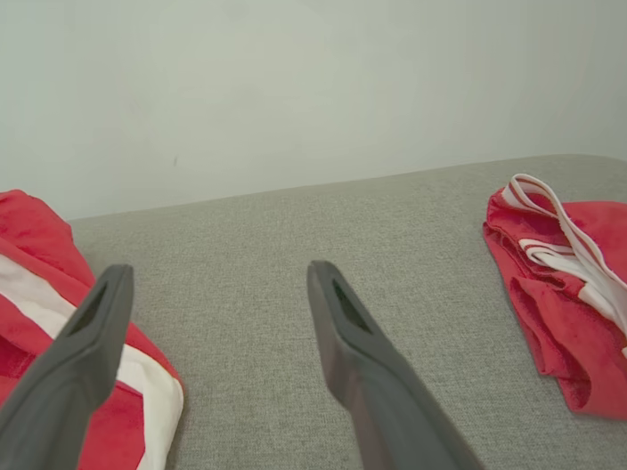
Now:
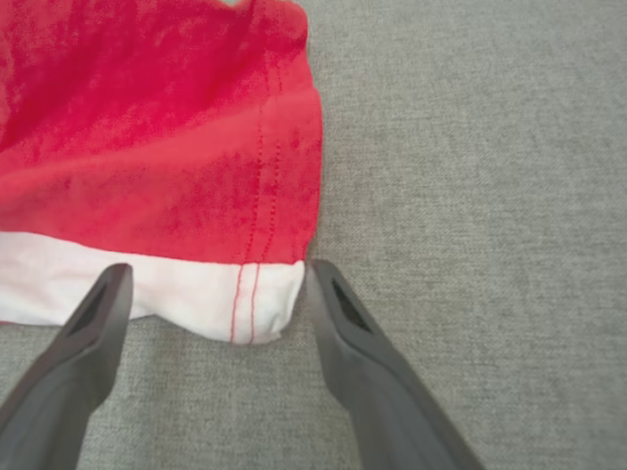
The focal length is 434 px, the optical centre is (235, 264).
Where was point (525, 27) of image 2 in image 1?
[373, 278]
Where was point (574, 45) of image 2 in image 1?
[399, 290]
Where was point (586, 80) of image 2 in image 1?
[403, 313]
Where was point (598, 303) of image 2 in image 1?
hidden
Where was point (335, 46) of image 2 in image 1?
[259, 288]
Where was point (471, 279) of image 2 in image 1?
[326, 438]
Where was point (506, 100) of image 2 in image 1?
hidden
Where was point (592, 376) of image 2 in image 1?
out of view
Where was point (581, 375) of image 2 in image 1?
out of view
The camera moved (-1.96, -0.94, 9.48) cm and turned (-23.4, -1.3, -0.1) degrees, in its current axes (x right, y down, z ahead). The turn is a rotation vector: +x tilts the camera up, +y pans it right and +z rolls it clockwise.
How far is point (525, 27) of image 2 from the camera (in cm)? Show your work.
In image 1: (373, 278)
Lens distortion: too large to triangulate
Estimated depth: about 17.1 cm
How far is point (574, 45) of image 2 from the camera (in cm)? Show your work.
In image 1: (399, 290)
Lens distortion: too large to triangulate
Estimated depth: about 16.0 cm
